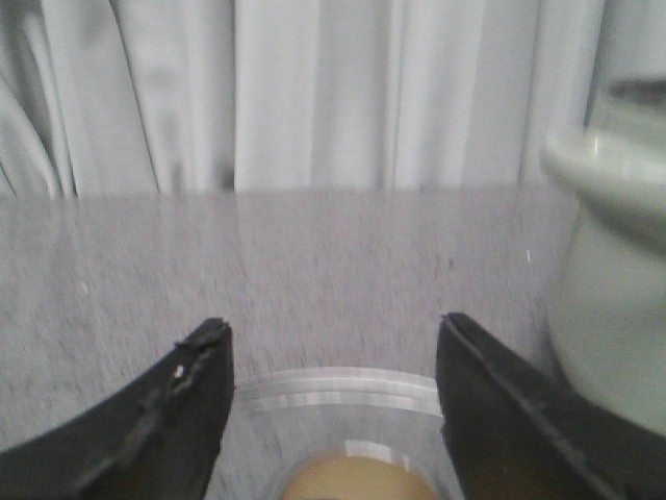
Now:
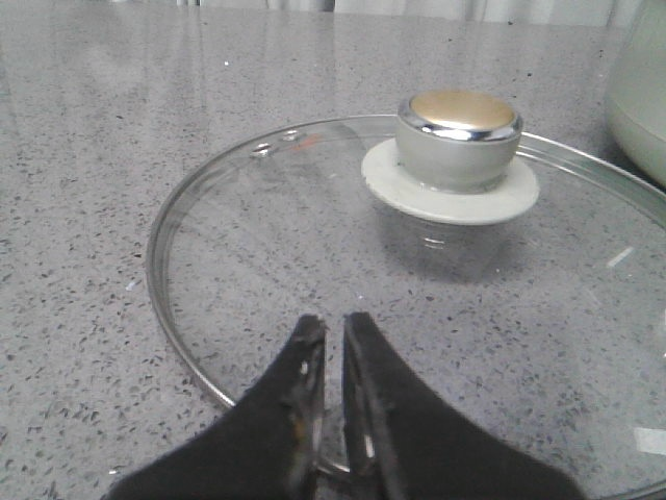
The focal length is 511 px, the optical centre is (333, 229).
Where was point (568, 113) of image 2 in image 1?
[504, 322]
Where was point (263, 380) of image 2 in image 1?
on the gripper
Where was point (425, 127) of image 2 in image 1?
out of view
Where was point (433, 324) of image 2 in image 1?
out of view
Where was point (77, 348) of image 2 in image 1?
out of view
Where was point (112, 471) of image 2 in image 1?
out of view
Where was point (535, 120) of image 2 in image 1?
hidden
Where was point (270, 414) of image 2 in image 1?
on the gripper
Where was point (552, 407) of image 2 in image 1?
out of view
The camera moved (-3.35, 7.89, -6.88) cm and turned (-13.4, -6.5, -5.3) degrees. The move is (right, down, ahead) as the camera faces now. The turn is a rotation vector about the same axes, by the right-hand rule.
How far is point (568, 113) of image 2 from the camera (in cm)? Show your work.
In image 1: (504, 322)
Lens distortion: small
With the camera's turn undone = (504, 322) rotated by (13.4, 6.5, 5.3) degrees = (563, 221)
Shift in y = 221 − 113 = 108 px
Pixels from centre = 221 − 229 = -8 px
Depth = (focal length × move down − pixels from centre × move ahead) ÷ shift = (511 × 7.89 − (-8) × (-6.88)) ÷ 108 = (4031.79 − 55.04) ÷ 108 = 3976.75 ÷ 108 = 36.8 cm
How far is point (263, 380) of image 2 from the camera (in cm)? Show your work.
In image 1: it moves with the camera, so can't triangulate
Depth by eye ≈ 8.3 cm
